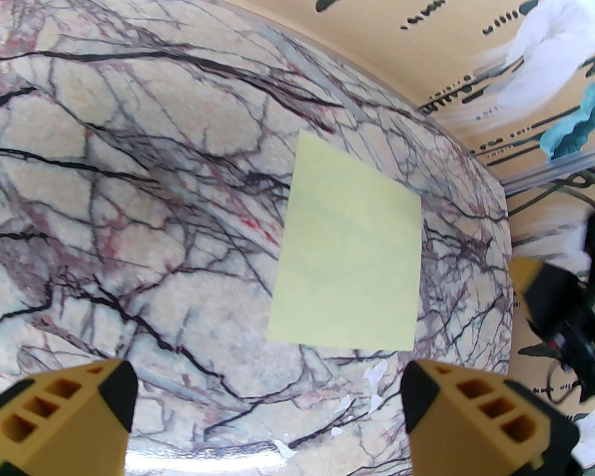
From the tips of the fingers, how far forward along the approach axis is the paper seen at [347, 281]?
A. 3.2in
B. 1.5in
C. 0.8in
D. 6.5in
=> D
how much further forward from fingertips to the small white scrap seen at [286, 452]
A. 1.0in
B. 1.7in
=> B
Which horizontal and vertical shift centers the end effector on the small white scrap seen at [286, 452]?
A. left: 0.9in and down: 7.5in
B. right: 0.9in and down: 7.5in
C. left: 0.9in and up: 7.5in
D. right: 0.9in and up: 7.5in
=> B
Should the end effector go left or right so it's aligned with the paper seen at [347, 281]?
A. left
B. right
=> B
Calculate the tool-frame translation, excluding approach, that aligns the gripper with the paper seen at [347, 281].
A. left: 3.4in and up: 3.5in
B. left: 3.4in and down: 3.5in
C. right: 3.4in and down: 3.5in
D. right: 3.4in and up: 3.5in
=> C
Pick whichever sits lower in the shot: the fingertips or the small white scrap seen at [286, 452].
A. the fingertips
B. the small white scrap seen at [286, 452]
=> B
